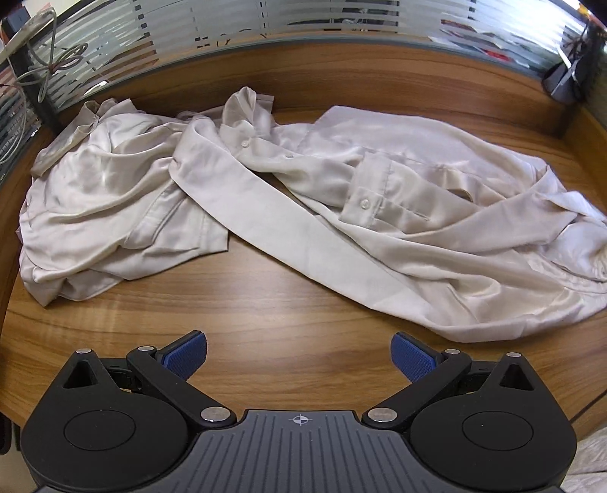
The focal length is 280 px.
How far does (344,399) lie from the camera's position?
238mm

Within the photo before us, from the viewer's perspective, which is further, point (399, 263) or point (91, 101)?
point (91, 101)

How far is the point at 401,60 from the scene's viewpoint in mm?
404

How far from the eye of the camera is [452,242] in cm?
29.7

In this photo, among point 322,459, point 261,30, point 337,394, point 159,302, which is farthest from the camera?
point 261,30

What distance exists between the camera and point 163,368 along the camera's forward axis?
0.08 meters

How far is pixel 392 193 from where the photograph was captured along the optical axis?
330 millimetres

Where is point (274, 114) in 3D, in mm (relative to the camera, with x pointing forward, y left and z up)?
(468, 50, 268)

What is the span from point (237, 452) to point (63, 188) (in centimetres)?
49.6

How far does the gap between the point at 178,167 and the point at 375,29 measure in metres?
0.41

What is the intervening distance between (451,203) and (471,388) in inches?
11.67

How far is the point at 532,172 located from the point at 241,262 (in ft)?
1.56

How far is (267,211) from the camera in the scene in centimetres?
33.9

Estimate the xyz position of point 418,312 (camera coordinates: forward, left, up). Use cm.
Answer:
(26.0, -11.3, -4.9)

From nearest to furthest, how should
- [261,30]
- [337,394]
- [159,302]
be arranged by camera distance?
[337,394] → [159,302] → [261,30]

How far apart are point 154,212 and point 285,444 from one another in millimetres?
342

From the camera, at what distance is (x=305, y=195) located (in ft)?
1.16

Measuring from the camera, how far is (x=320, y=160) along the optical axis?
1.194 ft

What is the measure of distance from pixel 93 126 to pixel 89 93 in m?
0.11

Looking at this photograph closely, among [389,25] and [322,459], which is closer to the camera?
[322,459]

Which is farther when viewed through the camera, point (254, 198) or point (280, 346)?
point (254, 198)

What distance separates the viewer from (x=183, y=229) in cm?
33.0

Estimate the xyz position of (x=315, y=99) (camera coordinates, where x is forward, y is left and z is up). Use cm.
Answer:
(47.5, -2.3, 30.5)
